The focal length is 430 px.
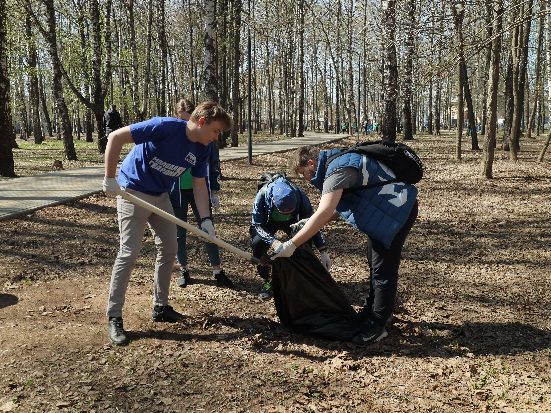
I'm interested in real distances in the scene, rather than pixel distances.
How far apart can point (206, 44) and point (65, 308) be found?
24.5 ft

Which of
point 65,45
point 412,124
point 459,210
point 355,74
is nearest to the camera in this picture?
point 459,210

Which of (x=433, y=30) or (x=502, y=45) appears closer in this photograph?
(x=433, y=30)

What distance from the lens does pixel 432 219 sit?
7.03 meters

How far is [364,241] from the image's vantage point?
5.91 m

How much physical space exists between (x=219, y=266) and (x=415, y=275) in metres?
2.09

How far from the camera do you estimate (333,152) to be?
296cm

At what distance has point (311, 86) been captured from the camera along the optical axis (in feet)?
150

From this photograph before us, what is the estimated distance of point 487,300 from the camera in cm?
392

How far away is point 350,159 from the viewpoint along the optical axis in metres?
2.80

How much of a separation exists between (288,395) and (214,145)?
226 cm

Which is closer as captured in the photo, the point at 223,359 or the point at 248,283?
the point at 223,359

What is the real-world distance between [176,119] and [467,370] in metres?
2.61

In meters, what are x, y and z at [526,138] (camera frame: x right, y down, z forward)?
(15.56, -4.22, 26.59)

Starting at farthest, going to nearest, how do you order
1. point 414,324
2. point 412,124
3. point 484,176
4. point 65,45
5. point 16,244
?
point 412,124
point 65,45
point 484,176
point 16,244
point 414,324

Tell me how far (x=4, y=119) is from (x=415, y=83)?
8539 millimetres

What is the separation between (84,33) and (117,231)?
15193mm

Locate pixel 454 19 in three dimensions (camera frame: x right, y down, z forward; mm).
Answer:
(3007, -3153, 7197)

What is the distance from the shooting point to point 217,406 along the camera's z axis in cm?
246

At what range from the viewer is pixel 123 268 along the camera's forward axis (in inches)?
119

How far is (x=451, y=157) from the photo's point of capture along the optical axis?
15464mm

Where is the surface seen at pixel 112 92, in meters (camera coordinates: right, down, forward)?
(-9.31, -6.50, 24.36)

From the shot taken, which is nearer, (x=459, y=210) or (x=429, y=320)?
(x=429, y=320)
